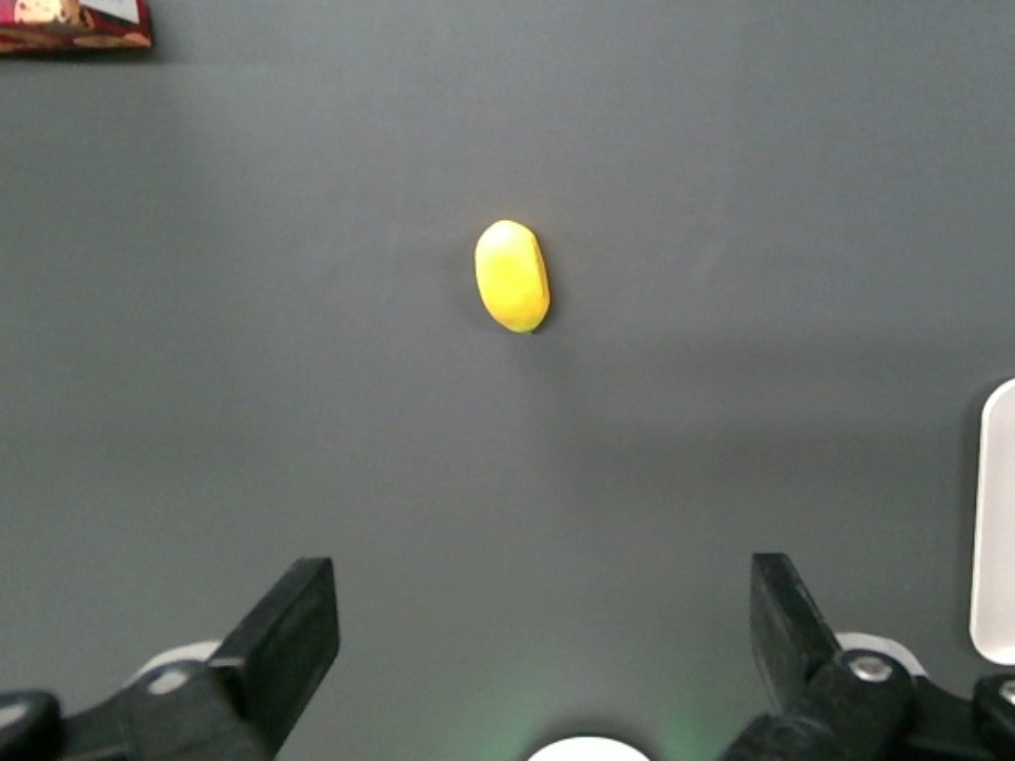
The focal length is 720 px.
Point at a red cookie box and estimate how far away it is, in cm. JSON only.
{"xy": [56, 2], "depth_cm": 43.8}
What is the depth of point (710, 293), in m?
0.558
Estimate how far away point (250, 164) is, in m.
0.543
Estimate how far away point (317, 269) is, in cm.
56.2
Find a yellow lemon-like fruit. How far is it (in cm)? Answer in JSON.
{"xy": [508, 263], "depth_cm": 52.0}
